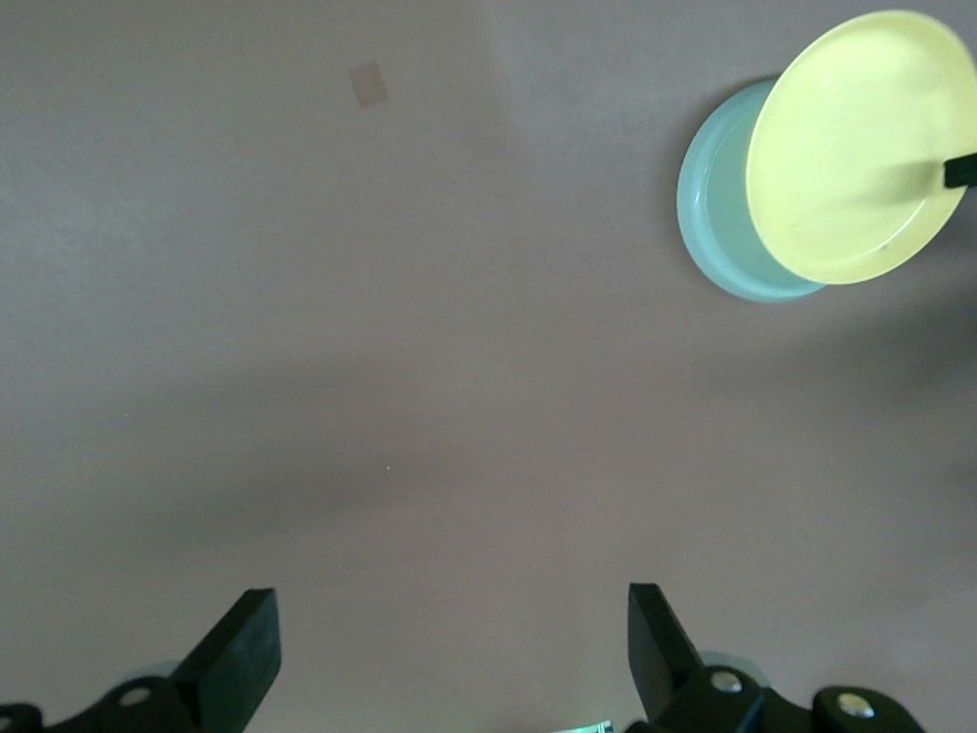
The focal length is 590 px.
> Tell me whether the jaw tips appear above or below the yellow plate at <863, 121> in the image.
The jaw tips appear below the yellow plate at <863, 121> in the image.
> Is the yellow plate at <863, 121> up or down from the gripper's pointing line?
Move the gripper up.
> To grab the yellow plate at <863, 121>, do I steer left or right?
From what I can see, right.
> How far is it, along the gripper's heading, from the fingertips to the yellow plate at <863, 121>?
Roughly 21.5 cm.
